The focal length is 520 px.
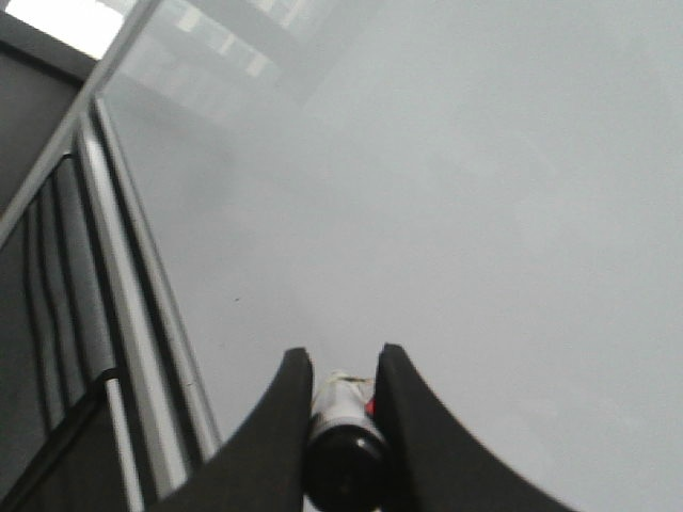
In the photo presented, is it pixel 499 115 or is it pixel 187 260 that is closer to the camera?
pixel 499 115

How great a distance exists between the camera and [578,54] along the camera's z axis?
0.927 feet

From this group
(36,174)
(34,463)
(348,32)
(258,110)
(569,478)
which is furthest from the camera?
(36,174)

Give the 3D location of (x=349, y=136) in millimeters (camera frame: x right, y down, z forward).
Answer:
(3, -80, 383)

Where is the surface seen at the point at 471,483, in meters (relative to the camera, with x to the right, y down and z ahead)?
(0.016, 0.030, 0.065)

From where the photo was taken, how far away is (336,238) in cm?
36.1

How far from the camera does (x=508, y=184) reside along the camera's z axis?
0.948 feet

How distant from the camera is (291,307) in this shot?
1.213ft

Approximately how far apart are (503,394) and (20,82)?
86.2 cm

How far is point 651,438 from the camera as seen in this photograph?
0.216 metres

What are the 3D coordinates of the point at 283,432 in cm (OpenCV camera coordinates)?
(-0.9, 2.8, 8.0)

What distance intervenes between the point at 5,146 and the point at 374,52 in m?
0.736

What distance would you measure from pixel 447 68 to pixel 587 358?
0.652 feet

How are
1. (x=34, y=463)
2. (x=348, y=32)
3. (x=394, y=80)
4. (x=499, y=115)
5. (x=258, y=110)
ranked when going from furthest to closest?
1. (x=34, y=463)
2. (x=258, y=110)
3. (x=348, y=32)
4. (x=394, y=80)
5. (x=499, y=115)

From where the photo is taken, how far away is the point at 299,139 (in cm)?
42.0

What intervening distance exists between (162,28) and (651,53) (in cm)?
59.3

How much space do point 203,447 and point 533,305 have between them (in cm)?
25.6

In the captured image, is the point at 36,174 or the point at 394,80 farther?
the point at 36,174

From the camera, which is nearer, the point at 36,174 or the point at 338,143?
the point at 338,143

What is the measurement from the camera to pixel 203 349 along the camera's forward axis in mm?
421

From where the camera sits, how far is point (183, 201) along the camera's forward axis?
0.510 metres

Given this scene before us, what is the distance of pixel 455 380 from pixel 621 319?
0.086m

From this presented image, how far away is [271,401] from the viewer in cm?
8.9
